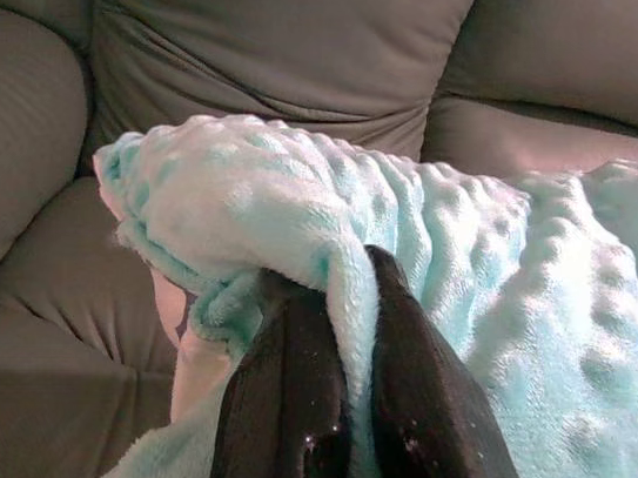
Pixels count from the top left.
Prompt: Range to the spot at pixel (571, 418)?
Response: roughly 9.0 cm

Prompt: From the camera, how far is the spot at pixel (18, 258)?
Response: roughly 50.2 cm

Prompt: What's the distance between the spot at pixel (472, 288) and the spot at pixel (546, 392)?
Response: roughly 3.1 cm

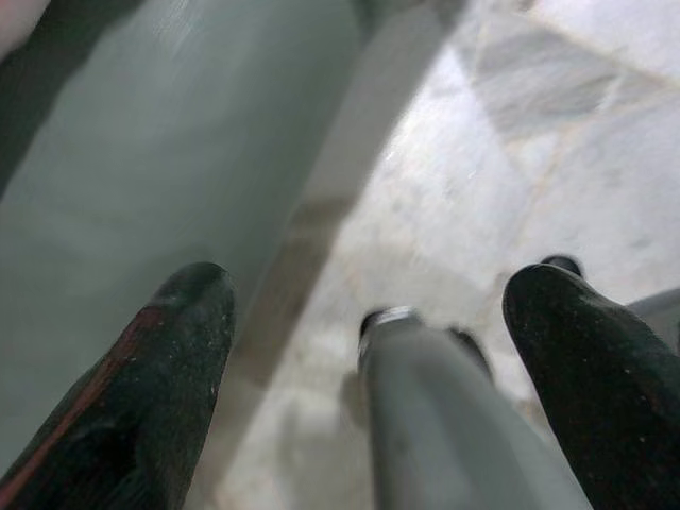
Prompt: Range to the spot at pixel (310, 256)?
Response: roughly 64.8 cm

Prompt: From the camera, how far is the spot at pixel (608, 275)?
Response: roughly 61.9 cm

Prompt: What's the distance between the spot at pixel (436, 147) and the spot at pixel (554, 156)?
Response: roughly 17.0 cm

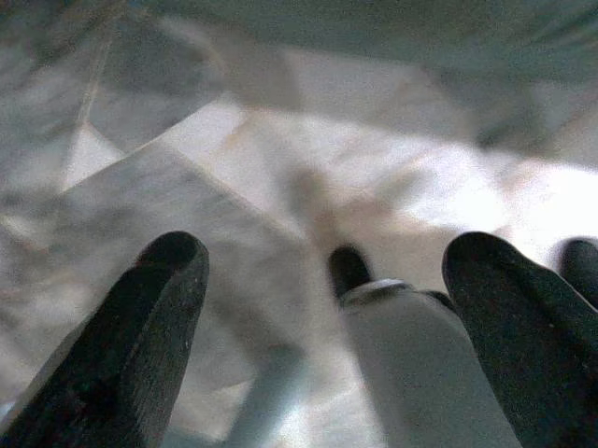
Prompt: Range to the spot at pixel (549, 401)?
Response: roughly 6.4 cm

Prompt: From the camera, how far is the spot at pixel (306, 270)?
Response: roughly 64.4 cm

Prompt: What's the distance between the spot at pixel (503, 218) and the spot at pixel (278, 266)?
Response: roughly 37.3 cm

